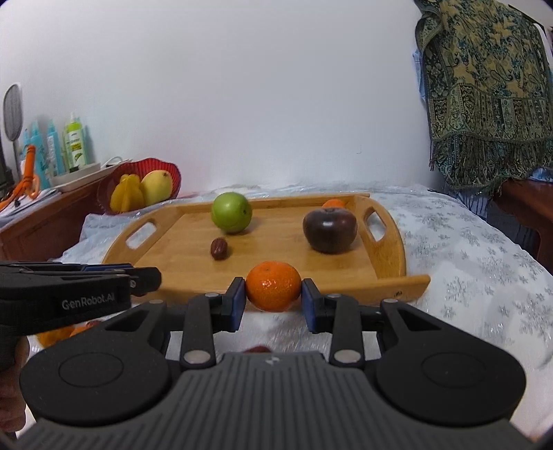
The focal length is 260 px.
If a sideways scanning beam hits the dark purple fruit @ (329, 228) after the green apple @ (231, 210), is it travelling toward the left or right?
Answer:
right
If a sideways scanning beam hits the dark purple fruit @ (329, 228) after the green apple @ (231, 210), is it travelling toward the left or right?
Answer:
right
Is the wooden tray @ (369, 272) closer to the right or left edge of the photo?
Answer:
right
With the gripper at the image centre, which of its sides is less likely to bump the wooden tray @ (369, 272), left or right?
Answer:
left
